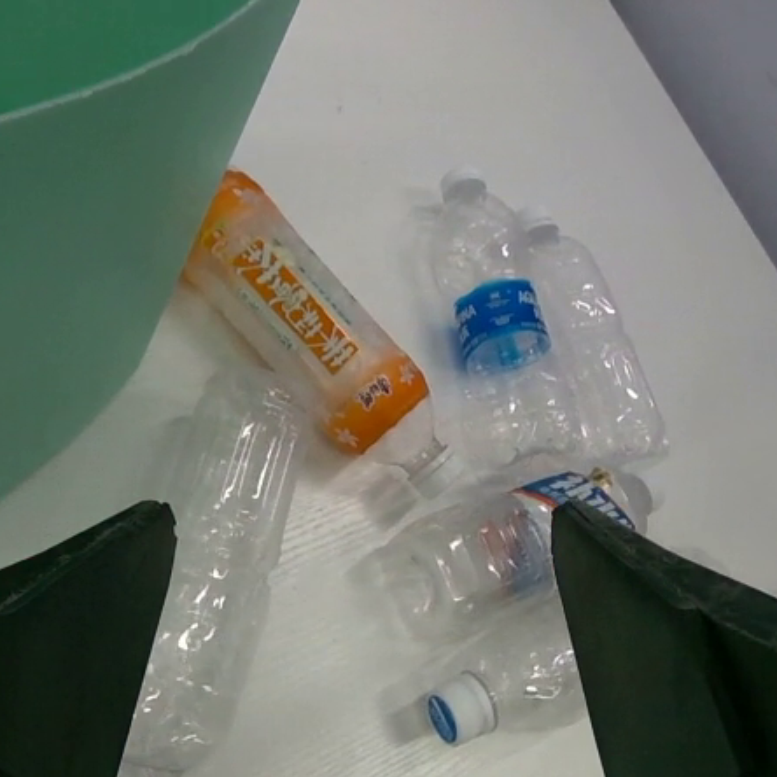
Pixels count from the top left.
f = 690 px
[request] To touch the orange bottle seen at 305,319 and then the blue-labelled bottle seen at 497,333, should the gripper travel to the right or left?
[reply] right
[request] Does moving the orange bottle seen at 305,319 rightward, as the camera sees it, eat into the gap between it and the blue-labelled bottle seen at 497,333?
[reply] yes
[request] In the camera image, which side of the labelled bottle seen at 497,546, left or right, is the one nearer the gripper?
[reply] left
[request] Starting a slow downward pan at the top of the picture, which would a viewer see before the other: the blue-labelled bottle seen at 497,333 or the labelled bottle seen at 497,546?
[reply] the blue-labelled bottle
